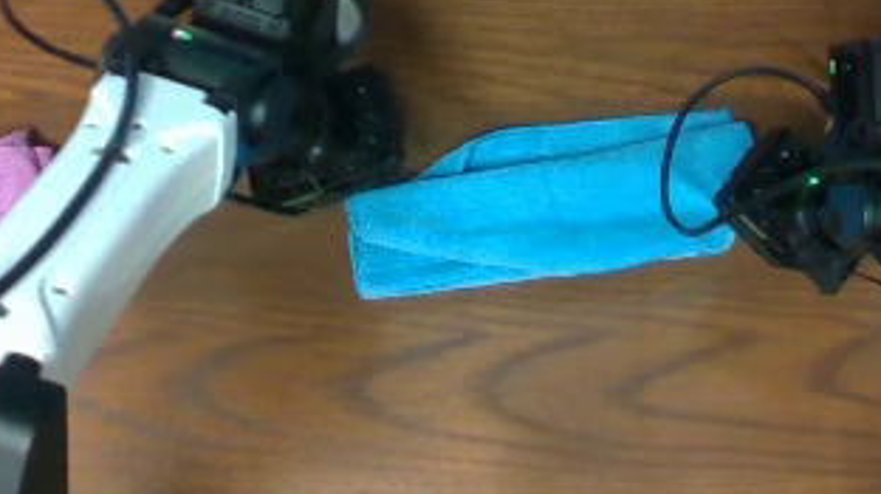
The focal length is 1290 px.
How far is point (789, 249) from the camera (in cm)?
83.5
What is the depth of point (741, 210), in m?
0.831
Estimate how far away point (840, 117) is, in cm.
76.1
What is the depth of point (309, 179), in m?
0.757
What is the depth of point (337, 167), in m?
0.758
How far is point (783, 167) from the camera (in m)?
0.836
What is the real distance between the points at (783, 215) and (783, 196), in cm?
1.3
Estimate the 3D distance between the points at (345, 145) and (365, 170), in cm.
1.9
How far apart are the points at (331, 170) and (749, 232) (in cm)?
28.2
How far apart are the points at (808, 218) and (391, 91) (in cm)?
26.9
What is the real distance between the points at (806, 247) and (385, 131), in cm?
27.9
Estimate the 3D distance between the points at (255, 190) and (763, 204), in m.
0.323
